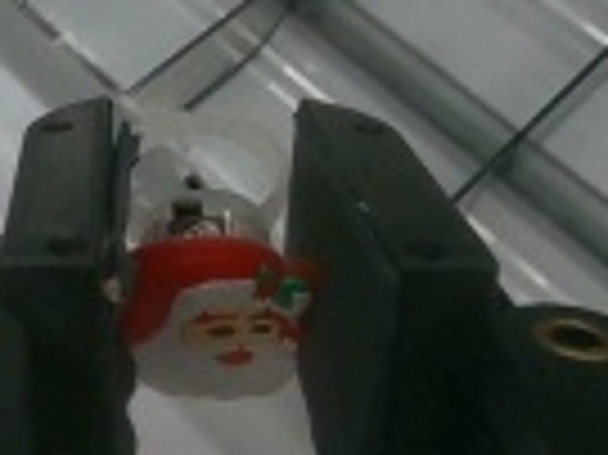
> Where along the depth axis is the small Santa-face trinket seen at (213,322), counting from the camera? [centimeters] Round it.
8
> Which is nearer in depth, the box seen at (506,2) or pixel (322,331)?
pixel (322,331)
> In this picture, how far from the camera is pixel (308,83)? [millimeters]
226
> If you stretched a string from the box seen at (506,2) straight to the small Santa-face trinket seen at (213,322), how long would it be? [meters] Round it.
0.18
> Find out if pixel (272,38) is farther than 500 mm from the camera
No.
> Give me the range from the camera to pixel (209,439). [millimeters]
191
